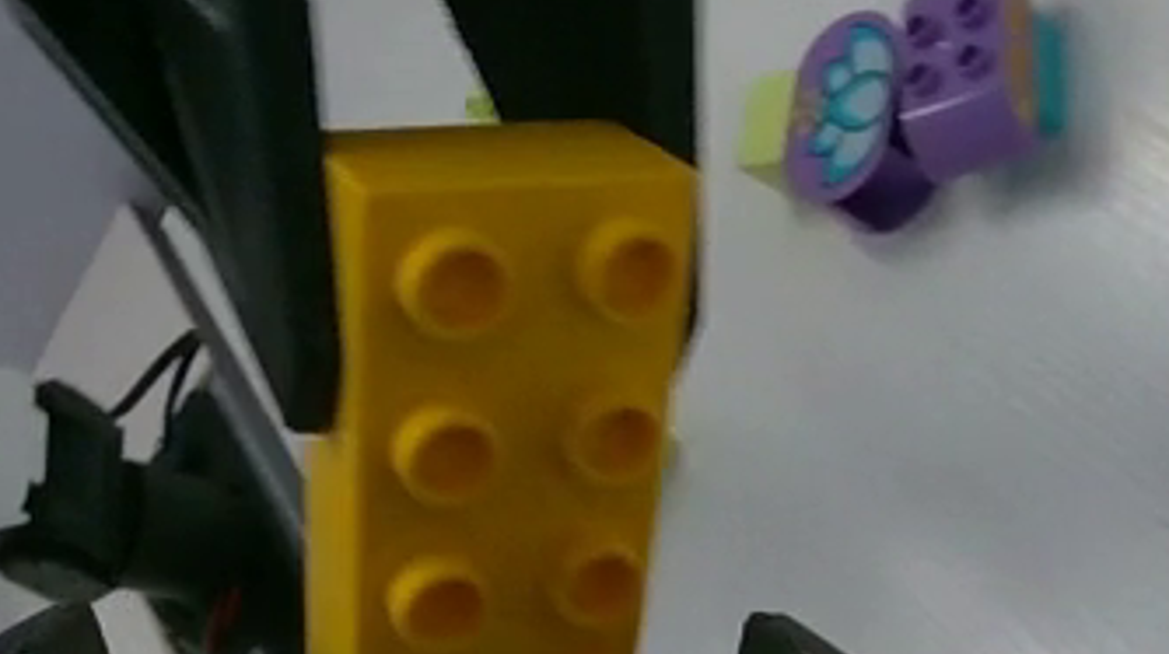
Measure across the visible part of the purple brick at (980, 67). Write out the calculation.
Real size ≈ 3.5 cm
Endpoints: (906, 70), (1035, 66)
Size in the image = √((1035 − 906)² + (70 − 66)²) = 129 px
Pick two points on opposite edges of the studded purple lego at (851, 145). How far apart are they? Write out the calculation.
Real size ≈ 6.5 cm
Endpoints: (826, 31), (870, 229)
Size in the image = √((870 − 826)² + (229 − 31)²) = 203 px
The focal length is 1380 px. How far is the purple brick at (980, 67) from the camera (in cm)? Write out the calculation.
Depth = focal length × real size / size in the image = 1380 × 3.5 / 129 = 37.4 cm
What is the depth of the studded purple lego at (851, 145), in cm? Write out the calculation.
Depth = focal length × real size / size in the image = 1380 × 6.5 / 203 = 44.2 cm
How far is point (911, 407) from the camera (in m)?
0.418
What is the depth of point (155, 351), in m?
0.802
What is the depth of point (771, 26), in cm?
49.7
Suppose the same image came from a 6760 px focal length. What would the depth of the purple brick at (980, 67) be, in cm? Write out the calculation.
Depth = focal length × real size / size in the image = 6760 × 3.5 / 129 = 183.4 cm
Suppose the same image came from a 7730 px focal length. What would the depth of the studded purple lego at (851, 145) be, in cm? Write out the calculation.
Depth = focal length × real size / size in the image = 7730 × 6.5 / 203 = 247.5 cm
